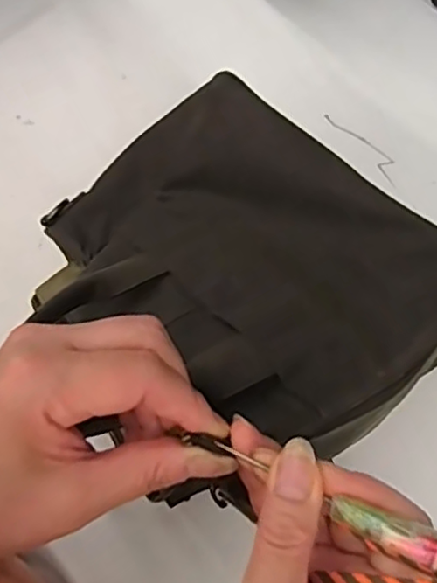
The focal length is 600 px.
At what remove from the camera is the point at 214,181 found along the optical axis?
398 mm

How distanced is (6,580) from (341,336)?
0.23 metres

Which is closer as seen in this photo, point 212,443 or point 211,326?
point 212,443

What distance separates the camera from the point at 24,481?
23.5 centimetres

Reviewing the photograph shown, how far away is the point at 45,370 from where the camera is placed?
0.755 feet

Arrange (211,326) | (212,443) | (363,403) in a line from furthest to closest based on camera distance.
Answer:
(211,326) > (363,403) > (212,443)

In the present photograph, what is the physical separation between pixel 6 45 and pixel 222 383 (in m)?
0.43

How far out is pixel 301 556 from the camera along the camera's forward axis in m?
0.23

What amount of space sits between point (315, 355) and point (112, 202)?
20.8cm

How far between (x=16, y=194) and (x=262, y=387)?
0.31m

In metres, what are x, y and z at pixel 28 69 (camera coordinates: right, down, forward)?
(-0.174, -0.206, 0.554)

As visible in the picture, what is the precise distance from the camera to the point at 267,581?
22.0 cm

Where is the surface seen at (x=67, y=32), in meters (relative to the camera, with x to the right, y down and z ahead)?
(-0.143, -0.247, 0.561)

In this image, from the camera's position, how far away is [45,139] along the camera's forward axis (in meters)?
0.53

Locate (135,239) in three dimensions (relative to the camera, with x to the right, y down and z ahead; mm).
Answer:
(-55, -37, 422)

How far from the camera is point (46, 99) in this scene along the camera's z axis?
21.32 inches

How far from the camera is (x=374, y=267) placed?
337 millimetres

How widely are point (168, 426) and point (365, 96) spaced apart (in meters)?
0.37

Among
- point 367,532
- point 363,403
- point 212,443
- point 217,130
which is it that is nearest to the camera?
point 367,532

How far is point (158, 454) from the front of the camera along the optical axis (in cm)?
25.3

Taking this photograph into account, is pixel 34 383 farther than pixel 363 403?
No

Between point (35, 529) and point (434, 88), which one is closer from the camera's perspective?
point (35, 529)
